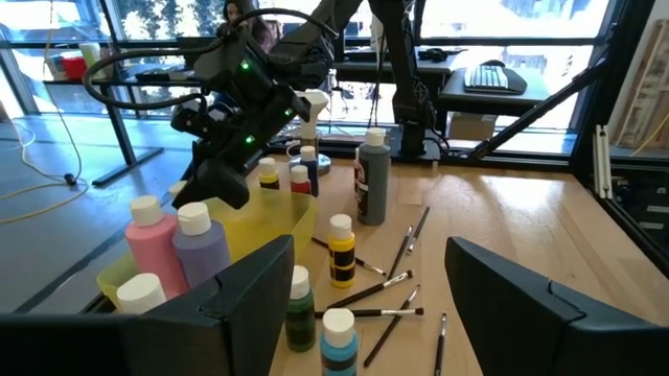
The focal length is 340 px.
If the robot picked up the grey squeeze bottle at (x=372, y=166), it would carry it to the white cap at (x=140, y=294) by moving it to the left in the frame.
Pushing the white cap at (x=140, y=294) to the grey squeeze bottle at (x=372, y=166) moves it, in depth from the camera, farther
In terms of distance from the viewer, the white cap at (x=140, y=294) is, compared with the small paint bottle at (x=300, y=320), closer.
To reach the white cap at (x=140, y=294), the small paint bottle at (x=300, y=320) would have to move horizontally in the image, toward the left.
